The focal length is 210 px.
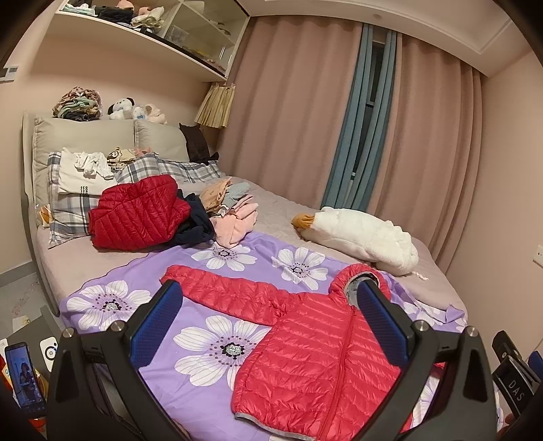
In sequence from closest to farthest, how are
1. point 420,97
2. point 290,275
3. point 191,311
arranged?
point 191,311 → point 290,275 → point 420,97

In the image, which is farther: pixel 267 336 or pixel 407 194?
pixel 407 194

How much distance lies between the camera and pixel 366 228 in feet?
2.766

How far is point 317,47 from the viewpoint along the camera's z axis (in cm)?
125.7

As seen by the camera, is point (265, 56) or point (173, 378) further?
point (265, 56)

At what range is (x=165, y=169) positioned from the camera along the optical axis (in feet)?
3.483

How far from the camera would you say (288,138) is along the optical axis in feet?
5.045

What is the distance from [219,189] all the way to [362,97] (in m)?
1.277

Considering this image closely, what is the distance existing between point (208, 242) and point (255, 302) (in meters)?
0.390

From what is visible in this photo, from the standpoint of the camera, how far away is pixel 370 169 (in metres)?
1.365

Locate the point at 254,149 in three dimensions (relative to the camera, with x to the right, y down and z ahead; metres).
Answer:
(-0.139, -0.601, 1.648)

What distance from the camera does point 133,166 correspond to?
0.816m

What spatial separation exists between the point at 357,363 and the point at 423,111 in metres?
1.692

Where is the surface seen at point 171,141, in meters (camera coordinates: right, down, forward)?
(-0.672, -0.542, 1.221)

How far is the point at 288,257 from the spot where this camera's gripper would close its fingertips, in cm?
72.5

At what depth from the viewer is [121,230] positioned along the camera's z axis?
0.560 metres

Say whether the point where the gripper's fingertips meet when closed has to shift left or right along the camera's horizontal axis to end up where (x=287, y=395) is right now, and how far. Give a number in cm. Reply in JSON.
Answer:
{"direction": "right", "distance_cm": 2.9}

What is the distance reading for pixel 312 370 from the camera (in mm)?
332

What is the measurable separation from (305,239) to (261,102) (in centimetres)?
121.7

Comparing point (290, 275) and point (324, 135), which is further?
point (324, 135)

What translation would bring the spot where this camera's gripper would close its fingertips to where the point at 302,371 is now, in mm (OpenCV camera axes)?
(62, 257, 201)

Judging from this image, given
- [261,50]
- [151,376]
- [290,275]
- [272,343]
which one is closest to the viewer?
[151,376]

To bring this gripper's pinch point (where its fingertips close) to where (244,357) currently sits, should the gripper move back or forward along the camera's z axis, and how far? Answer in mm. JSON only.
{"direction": "forward", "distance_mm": 243}

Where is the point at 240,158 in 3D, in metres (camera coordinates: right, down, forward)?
(-0.257, -0.537, 1.701)

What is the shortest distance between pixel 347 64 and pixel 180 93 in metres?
1.366

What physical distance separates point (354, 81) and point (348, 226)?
120.8cm

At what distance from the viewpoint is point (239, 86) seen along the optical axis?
1527mm
